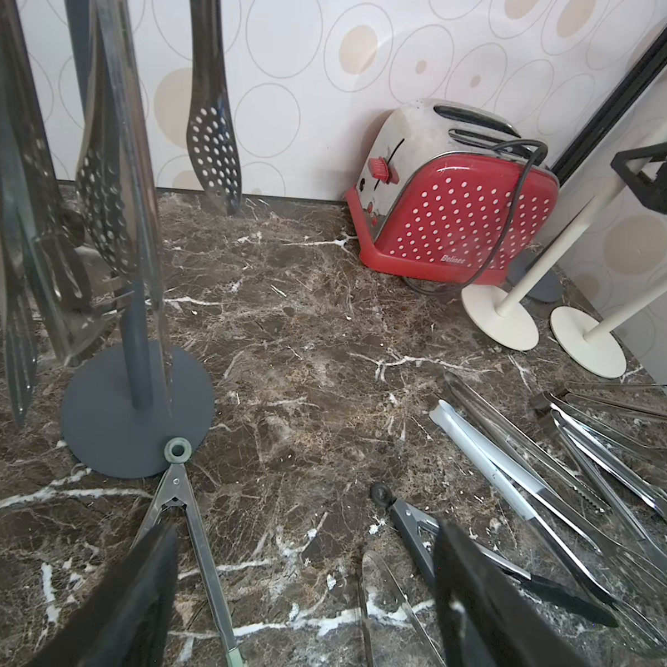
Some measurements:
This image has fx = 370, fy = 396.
<question>Looking at the red-and-steel toaster @ (428, 195), how wide is it? Answer in inches. Just the number.</question>
<answer>10.9</answer>
